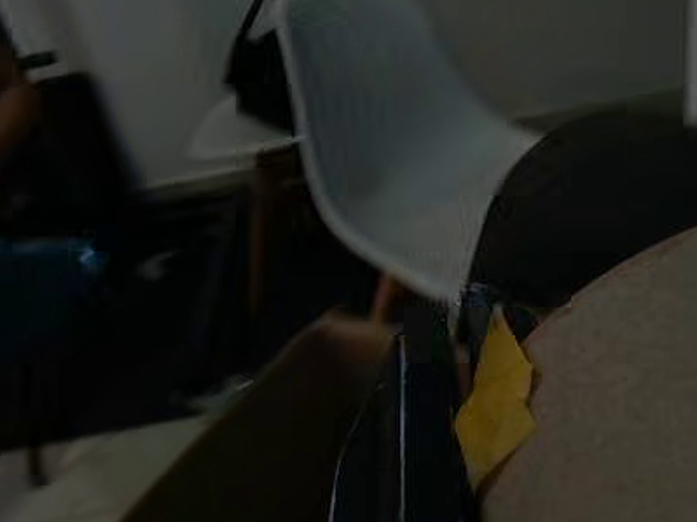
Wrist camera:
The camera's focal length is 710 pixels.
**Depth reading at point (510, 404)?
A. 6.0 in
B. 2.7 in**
B

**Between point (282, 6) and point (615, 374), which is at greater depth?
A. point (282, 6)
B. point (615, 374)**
A

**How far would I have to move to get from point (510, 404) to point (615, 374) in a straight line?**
0.4 in.

